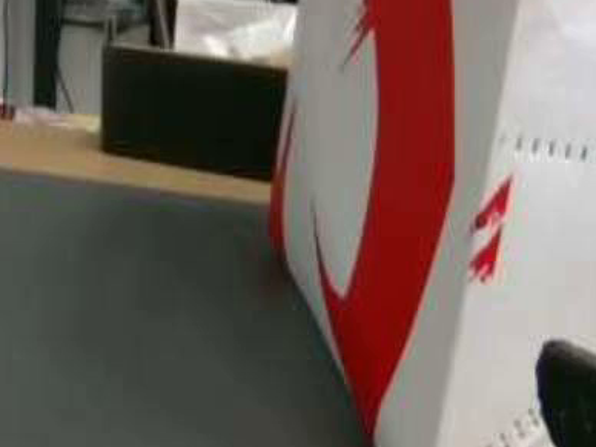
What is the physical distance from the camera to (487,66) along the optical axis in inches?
8.18

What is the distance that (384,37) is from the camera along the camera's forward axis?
0.875 feet

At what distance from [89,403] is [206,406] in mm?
44

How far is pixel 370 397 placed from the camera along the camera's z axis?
0.846ft

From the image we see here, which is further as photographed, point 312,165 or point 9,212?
point 9,212

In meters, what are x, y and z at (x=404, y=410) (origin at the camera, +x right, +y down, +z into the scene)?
(0.032, 0.043, 0.234)

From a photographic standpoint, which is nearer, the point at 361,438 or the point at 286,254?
the point at 361,438

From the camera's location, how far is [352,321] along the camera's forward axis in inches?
10.97

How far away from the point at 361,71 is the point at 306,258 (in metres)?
0.093

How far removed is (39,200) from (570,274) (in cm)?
39.8

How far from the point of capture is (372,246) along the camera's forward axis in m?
0.269

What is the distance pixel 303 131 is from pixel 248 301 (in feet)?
0.243

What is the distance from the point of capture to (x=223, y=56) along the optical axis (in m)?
0.683

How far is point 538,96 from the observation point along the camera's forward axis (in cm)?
20.2

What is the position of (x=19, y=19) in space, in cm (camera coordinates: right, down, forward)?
(-49.1, -27.2, 128.5)

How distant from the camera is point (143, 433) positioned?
25.2 cm

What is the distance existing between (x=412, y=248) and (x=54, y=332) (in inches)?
6.47

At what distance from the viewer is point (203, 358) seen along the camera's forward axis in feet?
1.040

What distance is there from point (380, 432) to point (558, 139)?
89 millimetres

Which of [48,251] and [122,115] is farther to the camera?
[122,115]

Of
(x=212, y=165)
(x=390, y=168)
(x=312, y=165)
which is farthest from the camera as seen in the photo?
(x=212, y=165)

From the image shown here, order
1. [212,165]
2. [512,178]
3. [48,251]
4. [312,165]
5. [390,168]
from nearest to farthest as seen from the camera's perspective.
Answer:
[512,178] < [390,168] < [312,165] < [48,251] < [212,165]

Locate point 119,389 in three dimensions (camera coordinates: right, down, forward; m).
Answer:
(-0.069, 0.048, 0.278)
